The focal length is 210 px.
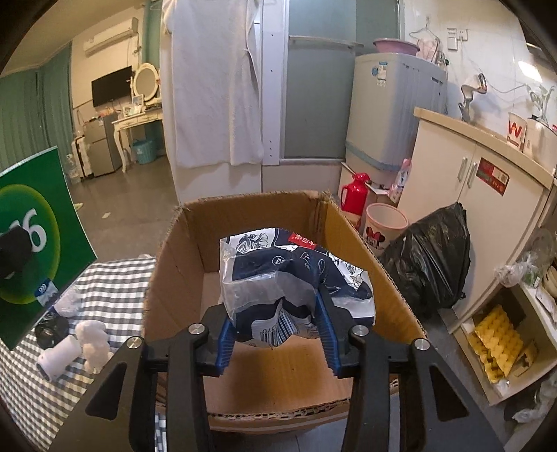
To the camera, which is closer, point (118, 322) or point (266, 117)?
point (118, 322)

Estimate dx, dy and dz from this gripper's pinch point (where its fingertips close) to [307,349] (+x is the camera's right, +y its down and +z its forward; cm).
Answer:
(3.9, 12.3, 13.4)

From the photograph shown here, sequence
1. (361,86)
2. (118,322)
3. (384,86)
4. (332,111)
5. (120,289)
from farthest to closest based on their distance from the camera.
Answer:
(332,111) → (361,86) → (384,86) → (120,289) → (118,322)

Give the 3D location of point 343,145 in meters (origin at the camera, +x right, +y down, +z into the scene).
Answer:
(0.467, -0.638, 1.414)

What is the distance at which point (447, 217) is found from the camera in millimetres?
627

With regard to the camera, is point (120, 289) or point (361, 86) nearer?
point (120, 289)

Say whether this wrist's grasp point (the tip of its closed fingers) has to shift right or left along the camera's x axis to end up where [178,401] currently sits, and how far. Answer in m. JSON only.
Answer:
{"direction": "left", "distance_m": 0.029}

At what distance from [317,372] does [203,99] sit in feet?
4.32

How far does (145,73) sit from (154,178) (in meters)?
1.53

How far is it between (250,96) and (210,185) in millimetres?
654

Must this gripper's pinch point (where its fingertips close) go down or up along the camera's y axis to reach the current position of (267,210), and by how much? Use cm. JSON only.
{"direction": "up", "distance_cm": 7.1}

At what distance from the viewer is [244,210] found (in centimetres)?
31.5

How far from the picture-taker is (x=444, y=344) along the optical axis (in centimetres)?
63.7

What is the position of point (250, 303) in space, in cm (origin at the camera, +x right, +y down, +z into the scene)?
(-1.2, 3.1, 9.0)

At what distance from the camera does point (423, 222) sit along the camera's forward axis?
749 millimetres

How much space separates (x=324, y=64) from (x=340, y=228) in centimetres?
133.0

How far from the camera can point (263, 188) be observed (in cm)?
152.7

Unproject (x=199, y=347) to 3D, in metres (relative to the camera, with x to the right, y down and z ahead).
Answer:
(-0.029, 0.042, 0.068)

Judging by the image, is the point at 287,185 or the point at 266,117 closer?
the point at 266,117

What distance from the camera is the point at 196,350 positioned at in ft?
0.22

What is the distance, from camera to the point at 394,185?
103.1 cm

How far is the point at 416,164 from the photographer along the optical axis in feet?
2.80

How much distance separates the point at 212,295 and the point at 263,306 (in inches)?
10.86

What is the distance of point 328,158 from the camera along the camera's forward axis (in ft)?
4.83

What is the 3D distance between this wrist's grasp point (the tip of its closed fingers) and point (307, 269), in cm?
3.9

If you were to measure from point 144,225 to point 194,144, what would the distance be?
0.65m

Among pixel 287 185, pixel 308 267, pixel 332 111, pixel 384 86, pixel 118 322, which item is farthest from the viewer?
pixel 287 185
